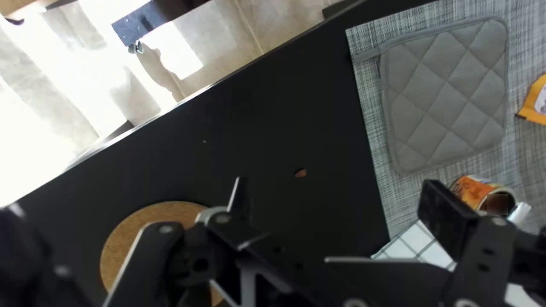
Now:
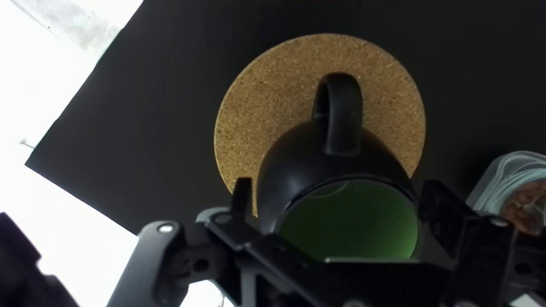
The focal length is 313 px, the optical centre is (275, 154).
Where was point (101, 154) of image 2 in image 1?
[11, 245]
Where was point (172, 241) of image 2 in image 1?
on the gripper
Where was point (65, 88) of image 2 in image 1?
out of view
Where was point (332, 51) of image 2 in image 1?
[190, 213]
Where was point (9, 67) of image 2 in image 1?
out of view
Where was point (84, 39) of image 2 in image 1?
[4, 81]
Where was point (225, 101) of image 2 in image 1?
[116, 228]
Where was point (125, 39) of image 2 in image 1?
[60, 180]
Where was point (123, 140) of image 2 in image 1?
[33, 238]
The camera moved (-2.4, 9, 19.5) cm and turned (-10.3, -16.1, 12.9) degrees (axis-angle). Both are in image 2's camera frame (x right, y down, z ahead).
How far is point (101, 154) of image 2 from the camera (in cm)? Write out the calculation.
Same point in image 1: (11, 245)
Lens distortion: small
Corrected for the turn = (11, 245) rotated by (10.3, 16.1, -12.9) degrees = (157, 214)
Parallax in y = 214 − 154 = 60 px
Pixels from centre = 214 − 154 = 60 px
Depth = (focal length × move down − pixels from centre × move ahead) ÷ parallax = (313 × 9 − 60 × 19.5) ÷ 60 = (2817 − 1170) ÷ 60 = 1647 ÷ 60 = 27.4 cm
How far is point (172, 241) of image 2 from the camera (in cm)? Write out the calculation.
Same point in image 1: it moves with the camera, so can't triangulate
Depth by eye ≈ 10.1 cm
